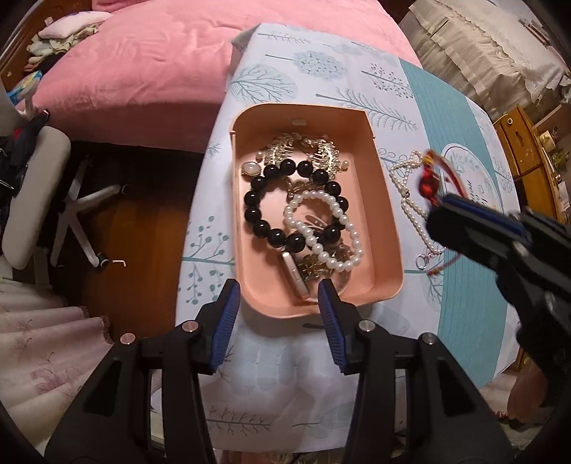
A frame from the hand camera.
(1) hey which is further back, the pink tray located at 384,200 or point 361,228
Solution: Point 361,228 is the more distant one.
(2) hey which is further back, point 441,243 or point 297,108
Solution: Point 297,108 is the more distant one.
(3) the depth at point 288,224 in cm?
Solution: I'd estimate 17.7 cm.
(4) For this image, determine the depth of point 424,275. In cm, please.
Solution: About 20.4 cm.
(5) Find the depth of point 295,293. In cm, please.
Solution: Around 17.8 cm.
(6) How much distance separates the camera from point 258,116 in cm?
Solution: Depth: 18.4 cm.
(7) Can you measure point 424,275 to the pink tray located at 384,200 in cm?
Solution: That's roughly 11.0 cm.
